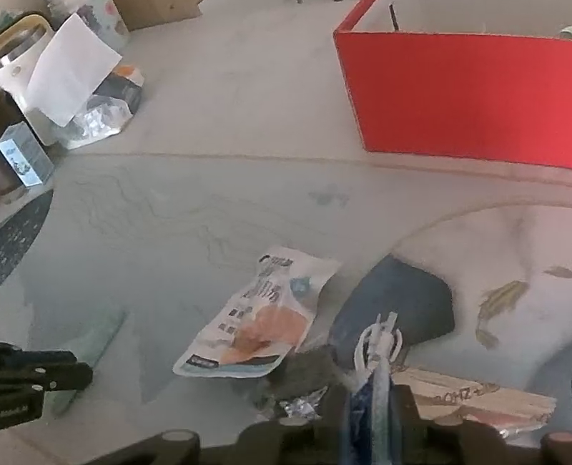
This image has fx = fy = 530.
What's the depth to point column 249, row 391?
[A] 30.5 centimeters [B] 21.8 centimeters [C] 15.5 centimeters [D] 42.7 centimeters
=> [A]
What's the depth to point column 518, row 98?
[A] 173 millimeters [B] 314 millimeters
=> [B]
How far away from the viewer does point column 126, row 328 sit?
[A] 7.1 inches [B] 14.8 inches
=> [B]
